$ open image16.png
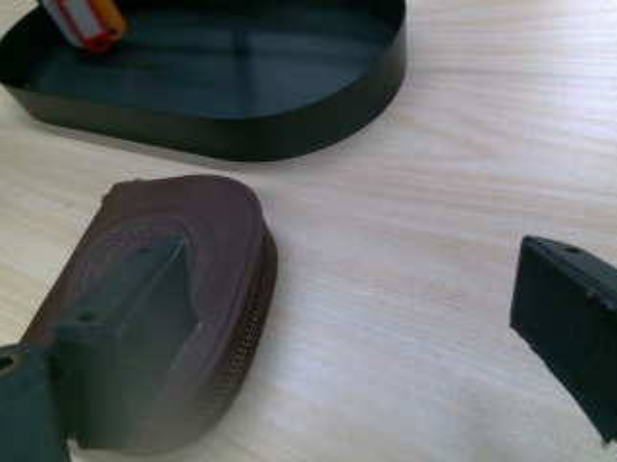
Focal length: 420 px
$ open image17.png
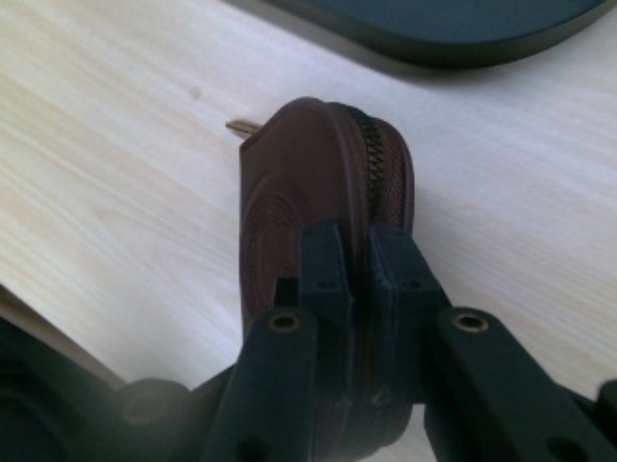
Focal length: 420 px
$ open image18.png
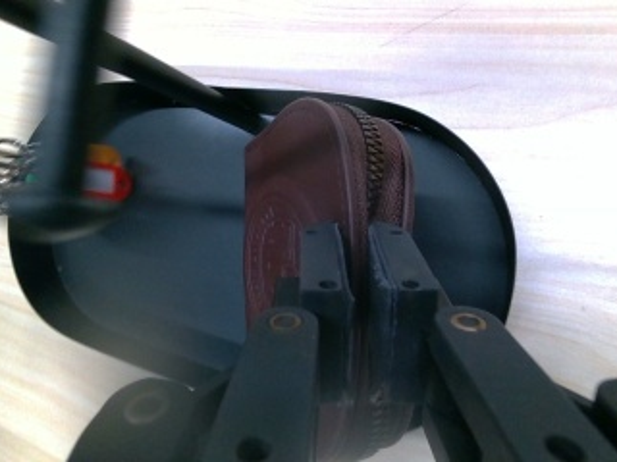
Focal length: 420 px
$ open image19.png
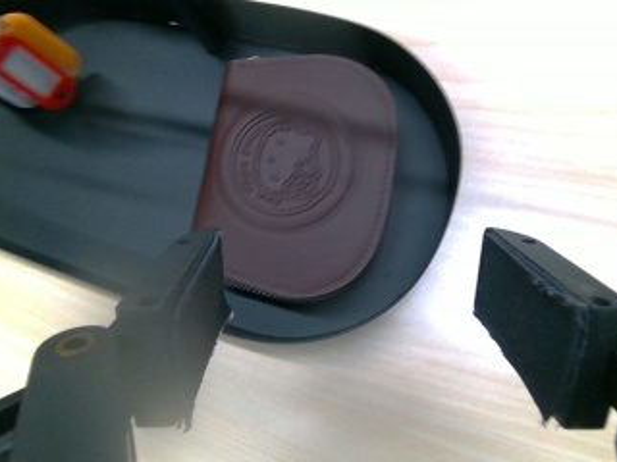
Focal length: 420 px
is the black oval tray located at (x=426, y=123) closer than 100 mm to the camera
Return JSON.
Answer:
{"value": false}
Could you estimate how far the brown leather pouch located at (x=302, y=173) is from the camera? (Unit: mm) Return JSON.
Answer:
{"value_mm": 199}
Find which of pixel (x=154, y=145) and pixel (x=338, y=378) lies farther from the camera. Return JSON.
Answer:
{"value": "pixel (x=154, y=145)"}
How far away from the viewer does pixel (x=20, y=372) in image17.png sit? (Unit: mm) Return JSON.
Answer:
{"value_mm": 304}
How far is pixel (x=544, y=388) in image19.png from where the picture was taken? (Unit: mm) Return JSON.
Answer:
{"value_mm": 77}
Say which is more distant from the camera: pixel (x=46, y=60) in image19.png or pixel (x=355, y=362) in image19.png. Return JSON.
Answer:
{"value": "pixel (x=46, y=60) in image19.png"}
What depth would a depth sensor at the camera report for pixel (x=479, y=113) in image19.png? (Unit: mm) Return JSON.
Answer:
{"value_mm": 204}
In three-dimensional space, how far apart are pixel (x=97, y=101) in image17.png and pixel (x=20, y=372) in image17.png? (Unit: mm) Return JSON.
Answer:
{"value_mm": 215}
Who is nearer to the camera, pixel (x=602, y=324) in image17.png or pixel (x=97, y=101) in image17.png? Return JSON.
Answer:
{"value": "pixel (x=602, y=324) in image17.png"}
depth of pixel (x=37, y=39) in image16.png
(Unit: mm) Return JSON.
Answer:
{"value_mm": 331}
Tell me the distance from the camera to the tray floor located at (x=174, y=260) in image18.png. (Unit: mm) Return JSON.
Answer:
{"value_mm": 252}
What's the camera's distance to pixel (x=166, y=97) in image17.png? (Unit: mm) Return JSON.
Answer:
{"value_mm": 207}
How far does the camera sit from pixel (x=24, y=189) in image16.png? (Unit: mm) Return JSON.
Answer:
{"value_mm": 247}
